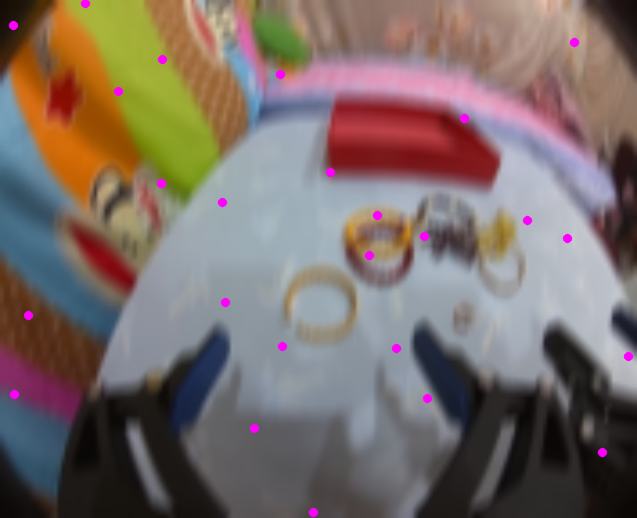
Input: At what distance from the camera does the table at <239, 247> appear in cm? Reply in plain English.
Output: I'd estimate 23 cm.
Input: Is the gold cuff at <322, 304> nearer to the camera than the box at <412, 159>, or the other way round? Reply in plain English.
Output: That would be the gold cuff.
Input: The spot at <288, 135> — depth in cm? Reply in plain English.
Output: Maybe 41 cm.
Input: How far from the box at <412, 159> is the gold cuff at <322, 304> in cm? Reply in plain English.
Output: The distance is about 21 cm.
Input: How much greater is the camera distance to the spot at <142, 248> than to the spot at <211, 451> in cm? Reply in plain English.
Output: Estimated 14 cm.
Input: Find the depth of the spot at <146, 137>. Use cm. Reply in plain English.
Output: I'd estimate 24 cm.
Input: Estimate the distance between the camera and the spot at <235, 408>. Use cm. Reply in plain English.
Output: Looks like 14 cm.
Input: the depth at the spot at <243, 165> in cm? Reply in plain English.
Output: Maybe 34 cm.
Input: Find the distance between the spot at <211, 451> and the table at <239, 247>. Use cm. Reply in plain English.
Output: 18 cm
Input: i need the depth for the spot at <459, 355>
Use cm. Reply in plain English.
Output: Roughly 8 cm from the viewpoint.
